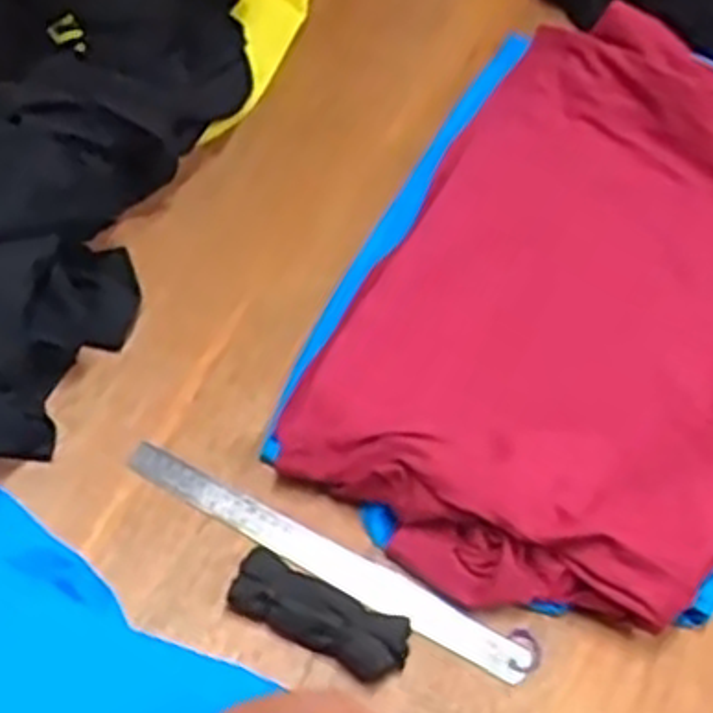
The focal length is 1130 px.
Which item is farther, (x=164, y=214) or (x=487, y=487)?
(x=164, y=214)

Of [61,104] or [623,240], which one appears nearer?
[61,104]

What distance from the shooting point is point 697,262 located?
100.4cm

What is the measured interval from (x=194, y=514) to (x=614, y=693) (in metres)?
0.327

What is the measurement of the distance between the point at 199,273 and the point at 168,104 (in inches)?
5.23

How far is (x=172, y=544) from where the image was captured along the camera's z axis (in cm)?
79.6

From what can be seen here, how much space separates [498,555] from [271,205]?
0.409m

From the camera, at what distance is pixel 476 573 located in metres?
0.786

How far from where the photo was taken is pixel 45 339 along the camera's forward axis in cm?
82.1

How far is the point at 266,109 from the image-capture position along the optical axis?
1.074 m

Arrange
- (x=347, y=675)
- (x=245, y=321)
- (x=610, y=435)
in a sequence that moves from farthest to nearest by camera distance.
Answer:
(x=245, y=321)
(x=610, y=435)
(x=347, y=675)

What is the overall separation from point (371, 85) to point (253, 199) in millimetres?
180

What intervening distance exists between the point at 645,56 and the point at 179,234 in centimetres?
42.7

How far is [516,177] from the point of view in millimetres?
1024

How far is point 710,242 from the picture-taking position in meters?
1.023

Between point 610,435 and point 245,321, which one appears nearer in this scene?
point 610,435

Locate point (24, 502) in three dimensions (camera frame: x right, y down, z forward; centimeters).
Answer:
(-24.1, 10.5, 81.0)

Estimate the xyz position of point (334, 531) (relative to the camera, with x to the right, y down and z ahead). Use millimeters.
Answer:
(-16, 128, 821)

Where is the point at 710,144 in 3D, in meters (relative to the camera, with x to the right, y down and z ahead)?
(0.309, -0.179, 1.048)

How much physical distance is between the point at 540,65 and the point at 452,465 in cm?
46.6

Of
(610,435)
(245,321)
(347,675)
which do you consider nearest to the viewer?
(347,675)

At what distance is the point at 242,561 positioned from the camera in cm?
75.8

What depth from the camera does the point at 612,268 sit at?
0.966 m
